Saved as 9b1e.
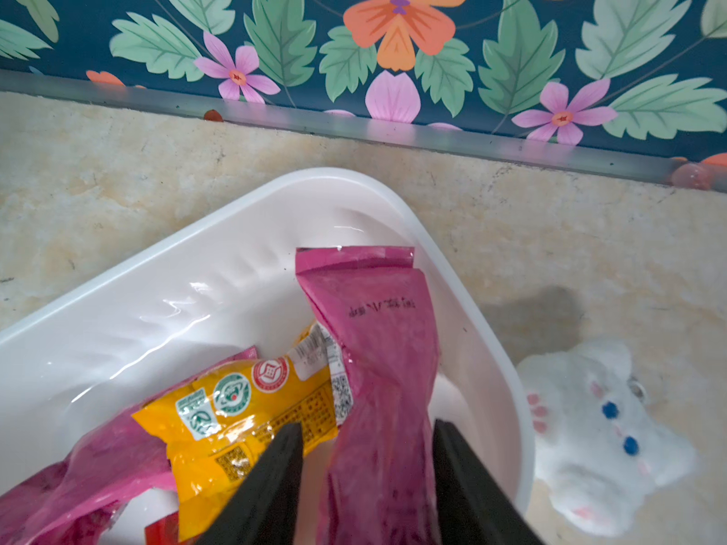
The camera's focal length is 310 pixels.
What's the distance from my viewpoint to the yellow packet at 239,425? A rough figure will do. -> 12 cm
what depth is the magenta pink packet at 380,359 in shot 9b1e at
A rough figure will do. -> 10 cm
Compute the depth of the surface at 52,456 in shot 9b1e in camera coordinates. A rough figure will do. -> 17 cm
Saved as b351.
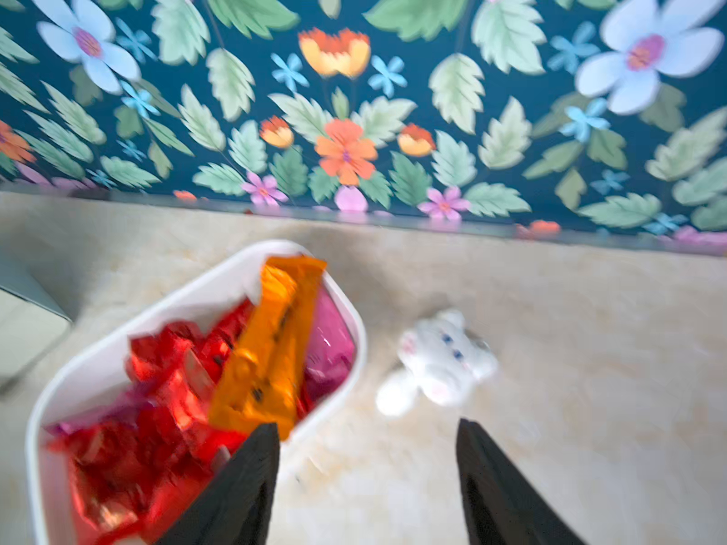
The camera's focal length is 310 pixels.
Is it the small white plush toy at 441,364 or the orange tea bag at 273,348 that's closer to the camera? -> the orange tea bag
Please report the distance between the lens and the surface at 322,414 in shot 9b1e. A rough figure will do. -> 13 cm
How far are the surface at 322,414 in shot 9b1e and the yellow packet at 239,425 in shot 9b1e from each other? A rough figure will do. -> 3 cm
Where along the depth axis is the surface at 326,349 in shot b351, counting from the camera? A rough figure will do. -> 27 cm
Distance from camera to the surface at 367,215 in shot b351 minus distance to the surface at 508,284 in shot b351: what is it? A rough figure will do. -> 6 cm
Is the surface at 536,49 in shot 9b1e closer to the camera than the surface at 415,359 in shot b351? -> yes
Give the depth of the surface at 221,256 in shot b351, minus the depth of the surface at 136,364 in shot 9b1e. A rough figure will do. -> 20 cm
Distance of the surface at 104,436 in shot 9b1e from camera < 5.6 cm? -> no
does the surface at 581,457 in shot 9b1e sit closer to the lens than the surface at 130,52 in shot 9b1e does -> yes
